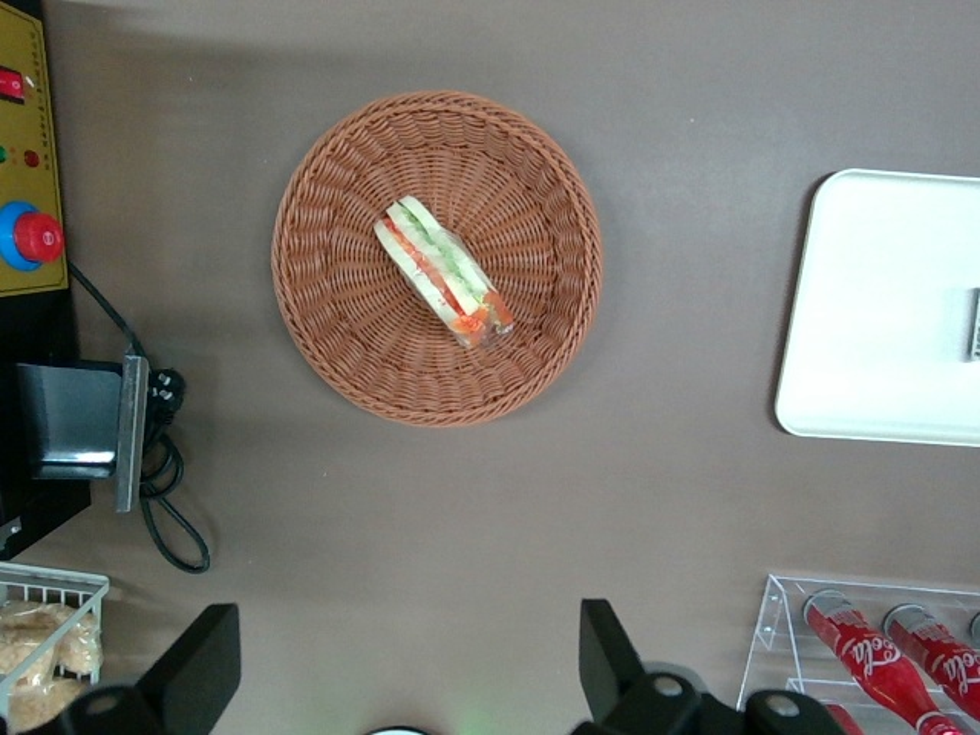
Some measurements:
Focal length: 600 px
### Compare the depth of the sandwich and the basket. Which is farther?
basket

### Confirm or deny: the basket is wider than 10 cm. Answer yes or no.
yes

### How wide do my fingers need to spread to hold the sandwich? Report lengths in cm.
5.0

### Measure the straight-line distance from the basket at [329, 328] to the sandwich at [446, 274]. Report lengths in cm.
15.3

